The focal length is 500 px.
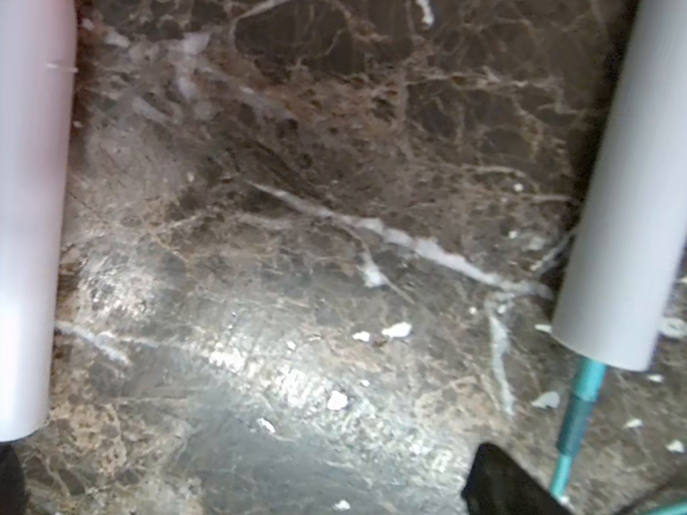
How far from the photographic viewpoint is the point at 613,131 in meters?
0.15

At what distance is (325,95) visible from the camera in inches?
5.96

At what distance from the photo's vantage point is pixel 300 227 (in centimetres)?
16.1

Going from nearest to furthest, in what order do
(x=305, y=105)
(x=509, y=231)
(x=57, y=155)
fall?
(x=57, y=155), (x=305, y=105), (x=509, y=231)

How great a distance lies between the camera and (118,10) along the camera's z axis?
0.442ft

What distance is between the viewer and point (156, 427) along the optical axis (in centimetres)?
17.1

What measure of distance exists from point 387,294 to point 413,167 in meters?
0.04

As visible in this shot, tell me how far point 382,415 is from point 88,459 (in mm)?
103

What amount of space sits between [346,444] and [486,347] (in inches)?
2.20

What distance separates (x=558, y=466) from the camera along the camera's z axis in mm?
179

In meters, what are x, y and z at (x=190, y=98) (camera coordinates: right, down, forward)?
(-0.048, -0.046, 0.145)

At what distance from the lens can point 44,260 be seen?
13.5 cm

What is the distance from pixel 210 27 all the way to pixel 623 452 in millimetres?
188

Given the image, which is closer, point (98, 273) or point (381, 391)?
point (98, 273)

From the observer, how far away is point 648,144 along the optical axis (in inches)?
5.92

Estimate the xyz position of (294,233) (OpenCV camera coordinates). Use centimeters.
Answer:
(-1.7, -0.8, 16.1)

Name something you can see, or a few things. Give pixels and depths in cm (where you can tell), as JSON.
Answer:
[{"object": "teal charging cable", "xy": [576, 411]}, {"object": "white electric toothbrush", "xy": [671, 118], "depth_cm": 14.8}]

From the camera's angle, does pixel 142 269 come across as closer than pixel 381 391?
Yes
